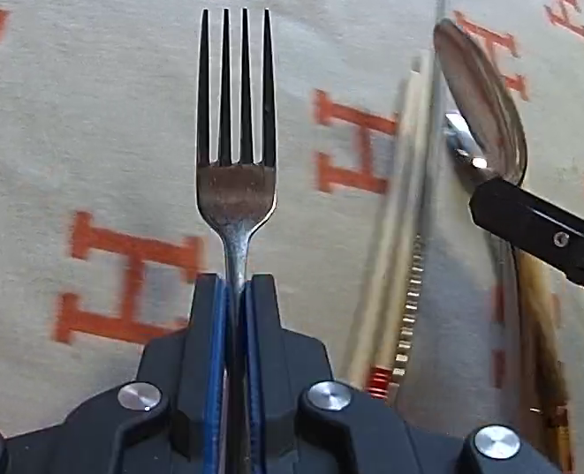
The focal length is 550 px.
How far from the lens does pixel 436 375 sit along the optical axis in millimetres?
208

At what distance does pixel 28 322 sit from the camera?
156 mm

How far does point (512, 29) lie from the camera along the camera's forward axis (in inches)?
11.27

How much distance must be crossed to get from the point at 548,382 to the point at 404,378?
7.4cm

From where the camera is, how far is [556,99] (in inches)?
11.19

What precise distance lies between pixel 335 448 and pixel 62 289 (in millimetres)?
118

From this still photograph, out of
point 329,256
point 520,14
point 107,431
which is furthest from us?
point 520,14

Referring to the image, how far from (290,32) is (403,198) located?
0.281ft

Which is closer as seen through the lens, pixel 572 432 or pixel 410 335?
pixel 410 335

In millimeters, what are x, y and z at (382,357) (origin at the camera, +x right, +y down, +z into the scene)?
(34, 45, 197)

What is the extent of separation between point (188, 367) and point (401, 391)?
5.23 inches

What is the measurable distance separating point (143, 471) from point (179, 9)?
18.6 centimetres

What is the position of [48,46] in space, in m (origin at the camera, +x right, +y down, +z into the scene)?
(-0.091, -0.069, 0.178)

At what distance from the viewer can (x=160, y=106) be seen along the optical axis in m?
0.19

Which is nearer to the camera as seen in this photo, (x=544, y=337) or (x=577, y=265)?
(x=577, y=265)

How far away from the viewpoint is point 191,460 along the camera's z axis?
7.1 centimetres

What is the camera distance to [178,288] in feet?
0.58

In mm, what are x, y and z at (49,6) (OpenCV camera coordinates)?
(-94, -88, 182)

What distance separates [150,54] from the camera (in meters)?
0.19

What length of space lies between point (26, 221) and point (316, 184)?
107 millimetres

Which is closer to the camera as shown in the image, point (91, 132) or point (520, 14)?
point (91, 132)

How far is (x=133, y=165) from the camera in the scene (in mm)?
182

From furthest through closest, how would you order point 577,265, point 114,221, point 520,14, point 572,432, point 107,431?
point 520,14 → point 572,432 → point 114,221 → point 577,265 → point 107,431
